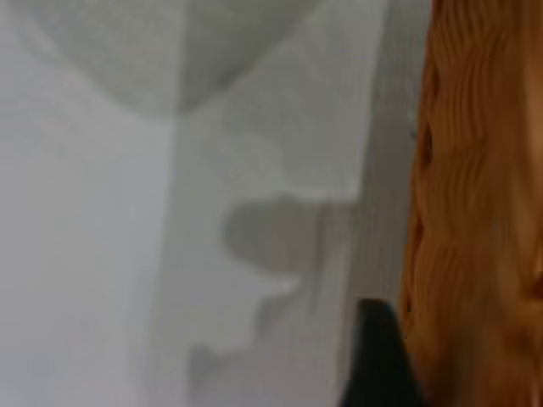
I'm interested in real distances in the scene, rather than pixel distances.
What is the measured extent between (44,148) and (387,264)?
14.4cm

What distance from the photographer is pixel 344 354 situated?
20.6cm

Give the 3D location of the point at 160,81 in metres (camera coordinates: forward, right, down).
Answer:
(0.208, -0.046, -0.051)

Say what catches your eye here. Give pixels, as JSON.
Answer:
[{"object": "orange weave", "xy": [475, 212]}]

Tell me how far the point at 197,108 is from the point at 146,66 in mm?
26

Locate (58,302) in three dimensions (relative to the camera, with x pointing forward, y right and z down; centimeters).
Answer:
(20.9, -8.7, 3.7)

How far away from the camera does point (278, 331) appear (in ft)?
0.680

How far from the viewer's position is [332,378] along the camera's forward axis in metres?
0.205

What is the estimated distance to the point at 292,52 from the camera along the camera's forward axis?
21.1cm

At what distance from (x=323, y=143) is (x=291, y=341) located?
8.0 centimetres

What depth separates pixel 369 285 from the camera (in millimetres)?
206

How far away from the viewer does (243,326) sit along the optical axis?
0.208m

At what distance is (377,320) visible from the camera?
0.364ft

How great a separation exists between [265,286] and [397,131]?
81 mm

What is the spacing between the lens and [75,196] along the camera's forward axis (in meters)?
0.210
